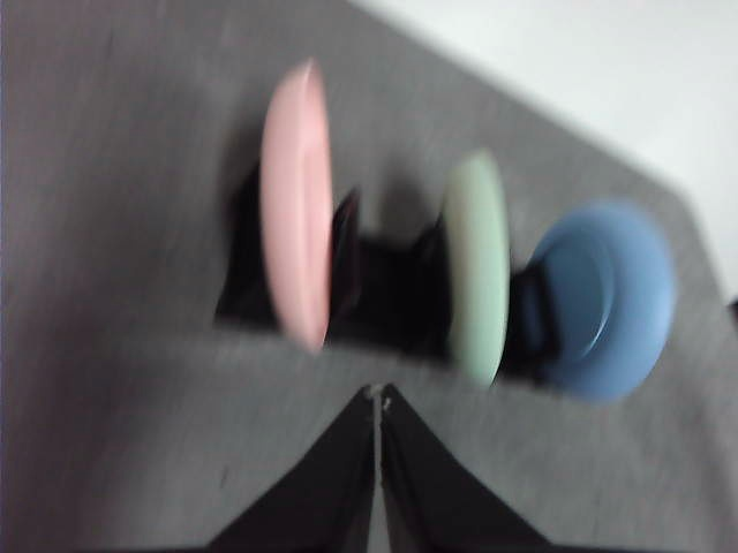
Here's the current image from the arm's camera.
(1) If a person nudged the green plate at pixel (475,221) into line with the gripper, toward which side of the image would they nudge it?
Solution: left
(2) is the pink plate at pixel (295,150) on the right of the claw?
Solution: no
